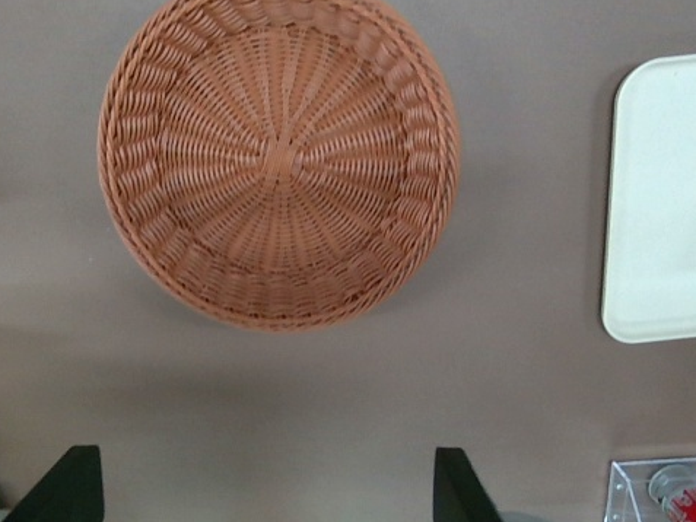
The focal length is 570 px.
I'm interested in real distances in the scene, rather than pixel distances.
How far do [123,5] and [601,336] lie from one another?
0.541m

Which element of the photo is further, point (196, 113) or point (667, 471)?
point (667, 471)

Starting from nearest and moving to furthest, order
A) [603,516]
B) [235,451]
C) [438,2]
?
[438,2] → [235,451] → [603,516]

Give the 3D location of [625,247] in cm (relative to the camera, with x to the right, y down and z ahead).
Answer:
(26.2, -1.3, 55.1)

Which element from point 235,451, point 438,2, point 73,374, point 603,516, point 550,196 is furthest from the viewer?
point 603,516

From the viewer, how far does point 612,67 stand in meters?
0.499

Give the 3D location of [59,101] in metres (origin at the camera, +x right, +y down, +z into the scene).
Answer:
(-0.254, -0.140, 0.484)

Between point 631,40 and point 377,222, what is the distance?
0.261 meters

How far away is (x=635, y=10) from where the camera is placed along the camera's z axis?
486 millimetres

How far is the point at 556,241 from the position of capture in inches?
21.54

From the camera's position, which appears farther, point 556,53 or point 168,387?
point 168,387

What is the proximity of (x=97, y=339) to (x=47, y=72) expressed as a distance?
0.256 meters

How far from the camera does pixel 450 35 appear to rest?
48.4cm

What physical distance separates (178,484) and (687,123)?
62.3cm

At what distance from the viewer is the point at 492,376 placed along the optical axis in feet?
1.937

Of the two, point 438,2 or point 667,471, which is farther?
point 667,471

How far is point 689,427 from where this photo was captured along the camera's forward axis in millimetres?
621

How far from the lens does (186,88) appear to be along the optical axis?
474 mm

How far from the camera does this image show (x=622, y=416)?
613mm

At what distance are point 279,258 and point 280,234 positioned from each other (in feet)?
0.078

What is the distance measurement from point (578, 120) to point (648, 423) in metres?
0.337

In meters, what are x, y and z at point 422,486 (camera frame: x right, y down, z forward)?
(0.082, 0.252, 0.631)

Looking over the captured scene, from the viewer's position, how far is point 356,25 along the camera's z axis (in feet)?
1.431
